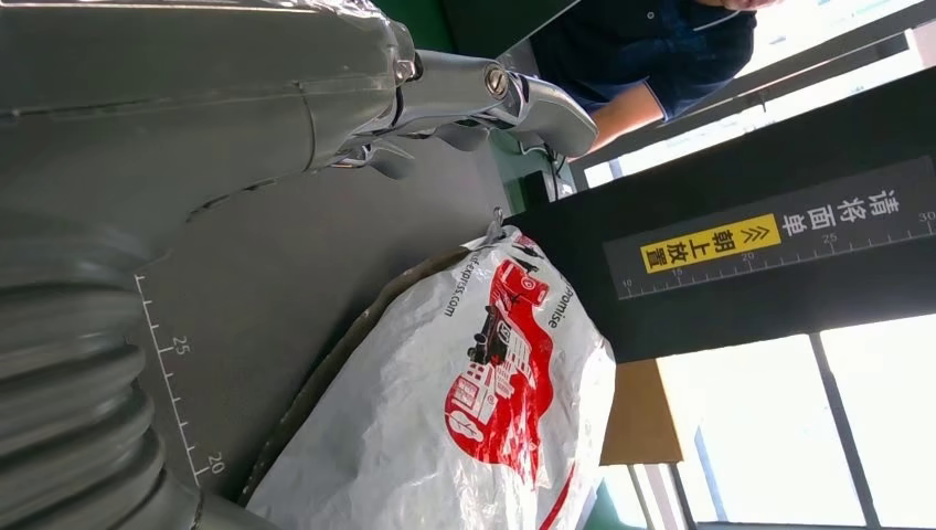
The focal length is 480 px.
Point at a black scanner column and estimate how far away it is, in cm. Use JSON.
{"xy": [751, 254], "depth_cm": 32.8}
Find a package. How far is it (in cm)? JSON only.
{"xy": [475, 410], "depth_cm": 21.1}
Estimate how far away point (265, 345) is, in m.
0.219
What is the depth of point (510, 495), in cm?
20.4
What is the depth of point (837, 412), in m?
2.504
